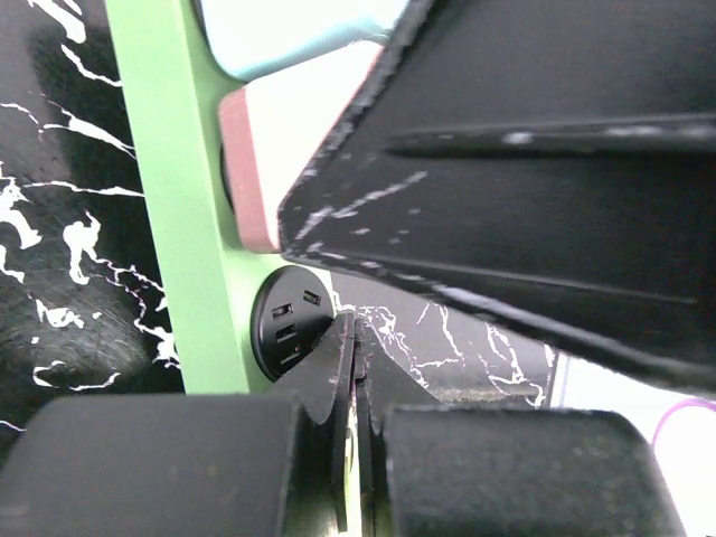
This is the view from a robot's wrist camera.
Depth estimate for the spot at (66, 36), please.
The spot at (66, 36) sits about 0.152 metres away.
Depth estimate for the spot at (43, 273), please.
The spot at (43, 273) sits about 0.134 metres away.
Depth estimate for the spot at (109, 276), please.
The spot at (109, 276) sits about 0.146 metres away.
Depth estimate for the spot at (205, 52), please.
The spot at (205, 52) sits about 0.108 metres away.
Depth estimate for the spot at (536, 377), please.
The spot at (536, 377) sits about 0.314 metres away.
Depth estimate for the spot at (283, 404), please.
The spot at (283, 404) sits about 0.041 metres away.
